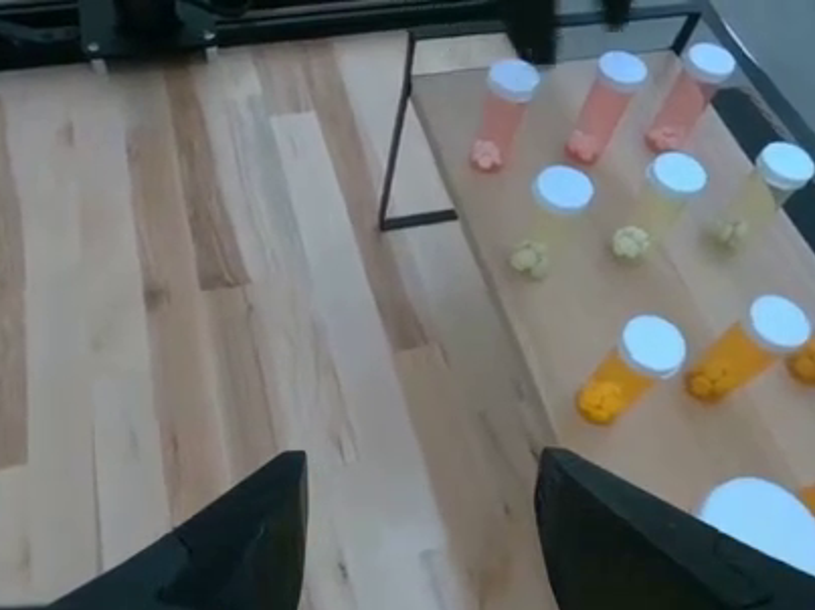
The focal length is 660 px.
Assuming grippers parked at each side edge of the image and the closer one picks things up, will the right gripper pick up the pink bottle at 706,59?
yes
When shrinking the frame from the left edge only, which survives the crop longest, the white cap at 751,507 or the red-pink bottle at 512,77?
the white cap
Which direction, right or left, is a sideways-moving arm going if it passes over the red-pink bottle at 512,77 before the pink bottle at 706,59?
right
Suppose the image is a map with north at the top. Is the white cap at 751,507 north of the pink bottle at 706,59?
no
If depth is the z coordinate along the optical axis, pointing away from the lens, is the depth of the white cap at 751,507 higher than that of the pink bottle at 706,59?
no
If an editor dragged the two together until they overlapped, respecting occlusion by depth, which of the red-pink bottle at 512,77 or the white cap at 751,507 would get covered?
the red-pink bottle
